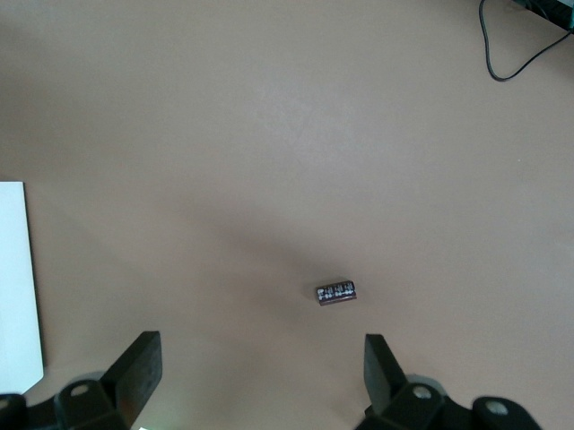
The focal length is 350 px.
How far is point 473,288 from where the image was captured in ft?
1.904

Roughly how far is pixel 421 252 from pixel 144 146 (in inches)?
19.27

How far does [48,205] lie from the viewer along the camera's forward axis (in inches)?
23.04

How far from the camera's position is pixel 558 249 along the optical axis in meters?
0.567

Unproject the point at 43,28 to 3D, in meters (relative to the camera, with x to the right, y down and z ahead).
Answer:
(-0.391, -0.300, 0.548)

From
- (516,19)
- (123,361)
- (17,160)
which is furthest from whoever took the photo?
(17,160)

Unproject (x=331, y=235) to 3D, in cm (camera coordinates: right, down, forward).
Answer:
(7.0, 3.1, 57.6)

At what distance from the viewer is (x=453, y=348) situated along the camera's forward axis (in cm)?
59.5

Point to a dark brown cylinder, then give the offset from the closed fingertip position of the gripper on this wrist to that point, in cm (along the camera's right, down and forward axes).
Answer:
[336, 292], offset (8.9, 6.5, 40.5)

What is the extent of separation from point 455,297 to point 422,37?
0.425 m

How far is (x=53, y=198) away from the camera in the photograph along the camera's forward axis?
22.96 inches

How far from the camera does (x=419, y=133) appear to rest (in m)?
0.550

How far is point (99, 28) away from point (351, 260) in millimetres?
551

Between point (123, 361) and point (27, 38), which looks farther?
point (27, 38)

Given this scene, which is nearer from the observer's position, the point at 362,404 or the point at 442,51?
the point at 442,51

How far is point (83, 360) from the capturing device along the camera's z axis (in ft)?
2.033

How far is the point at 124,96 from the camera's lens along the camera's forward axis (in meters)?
0.557

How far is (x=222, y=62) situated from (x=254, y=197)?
0.220 m
